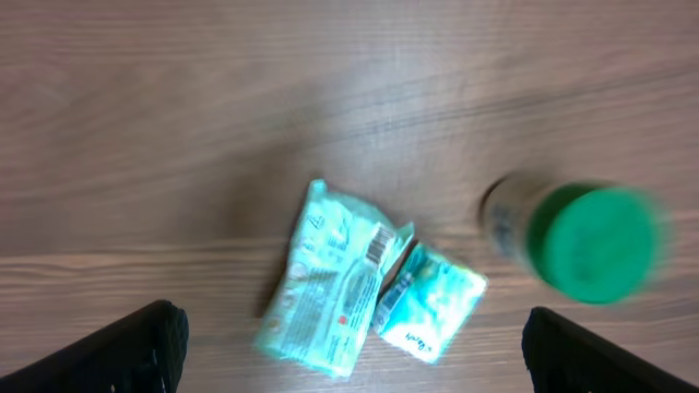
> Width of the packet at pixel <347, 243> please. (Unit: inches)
I'd say 2.6 in.
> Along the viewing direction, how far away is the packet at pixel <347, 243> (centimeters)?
It's roughly 24.4 cm from the lens.
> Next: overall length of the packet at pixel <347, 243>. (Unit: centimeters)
Around 11.6 cm long.
